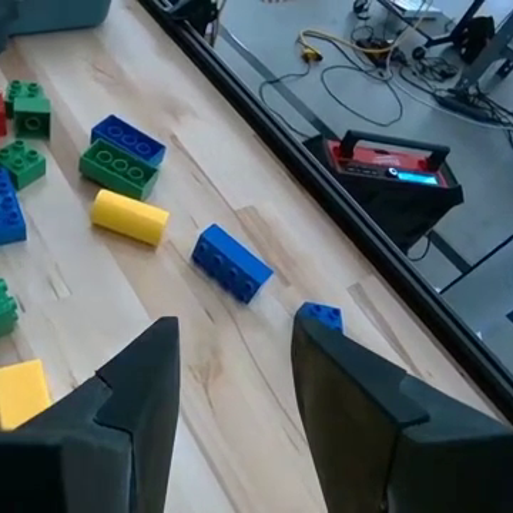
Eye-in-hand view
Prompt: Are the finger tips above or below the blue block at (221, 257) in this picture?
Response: below

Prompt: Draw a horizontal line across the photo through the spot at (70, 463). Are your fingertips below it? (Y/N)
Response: N

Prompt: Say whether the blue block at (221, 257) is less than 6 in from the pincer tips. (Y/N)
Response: N

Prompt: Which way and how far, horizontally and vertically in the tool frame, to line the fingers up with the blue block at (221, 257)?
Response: right 0.6 in / down 2.9 in

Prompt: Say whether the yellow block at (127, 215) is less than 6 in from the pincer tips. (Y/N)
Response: N

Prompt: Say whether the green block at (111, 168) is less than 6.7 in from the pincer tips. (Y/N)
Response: N

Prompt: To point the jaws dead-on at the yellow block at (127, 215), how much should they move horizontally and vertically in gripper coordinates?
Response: left 2.4 in / down 1.7 in

